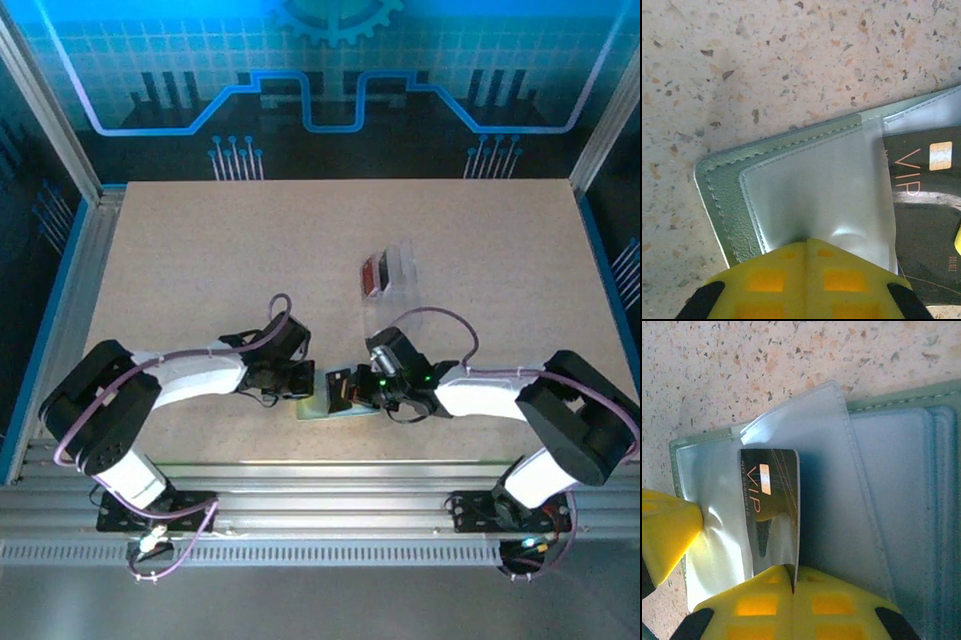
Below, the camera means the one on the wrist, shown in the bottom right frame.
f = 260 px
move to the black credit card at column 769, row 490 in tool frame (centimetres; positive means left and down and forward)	1, -3, 1
